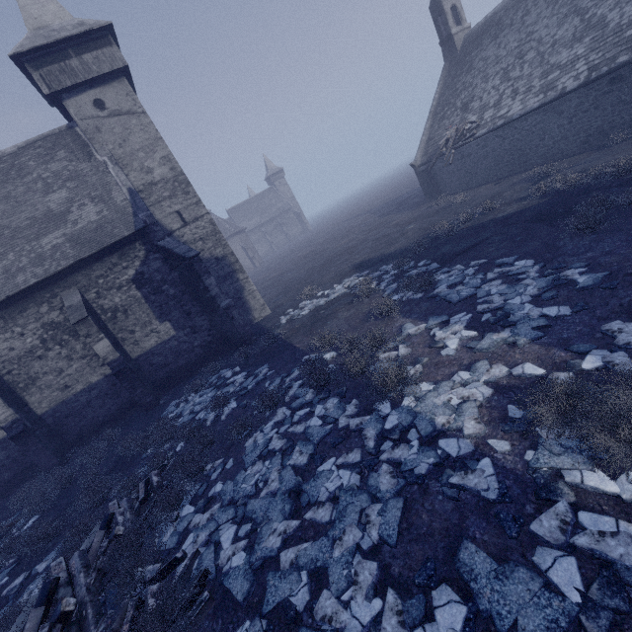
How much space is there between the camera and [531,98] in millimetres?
16219

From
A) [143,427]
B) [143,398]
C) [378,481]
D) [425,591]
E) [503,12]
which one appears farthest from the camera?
[503,12]

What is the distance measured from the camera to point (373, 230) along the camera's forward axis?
26.9m

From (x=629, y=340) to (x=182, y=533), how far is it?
8.22 meters

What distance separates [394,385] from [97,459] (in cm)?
1143

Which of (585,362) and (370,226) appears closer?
(585,362)

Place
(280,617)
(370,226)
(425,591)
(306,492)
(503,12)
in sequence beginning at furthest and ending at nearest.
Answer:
(370,226) → (503,12) → (306,492) → (280,617) → (425,591)

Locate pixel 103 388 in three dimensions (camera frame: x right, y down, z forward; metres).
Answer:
(-9.66, 3.30, 14.35)

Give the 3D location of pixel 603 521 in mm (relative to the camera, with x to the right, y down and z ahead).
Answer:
(2797, 2001, 3070)

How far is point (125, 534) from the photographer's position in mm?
6078

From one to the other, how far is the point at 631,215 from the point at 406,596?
32.7ft

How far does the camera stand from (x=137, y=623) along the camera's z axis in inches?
169

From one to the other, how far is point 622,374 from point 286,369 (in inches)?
317

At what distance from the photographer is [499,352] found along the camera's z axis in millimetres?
6031

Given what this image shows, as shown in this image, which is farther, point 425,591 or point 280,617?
point 280,617

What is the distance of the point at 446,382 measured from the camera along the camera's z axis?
5.88 meters

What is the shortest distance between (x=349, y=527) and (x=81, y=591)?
5.04 metres

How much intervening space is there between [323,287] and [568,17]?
17696mm

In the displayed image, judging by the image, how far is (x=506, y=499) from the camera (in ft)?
12.2

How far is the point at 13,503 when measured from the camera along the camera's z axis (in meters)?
12.0

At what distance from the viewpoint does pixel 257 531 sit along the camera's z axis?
17.1 ft

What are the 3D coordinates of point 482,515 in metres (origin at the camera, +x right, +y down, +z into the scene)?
(1.96, 2.36, 3.73)
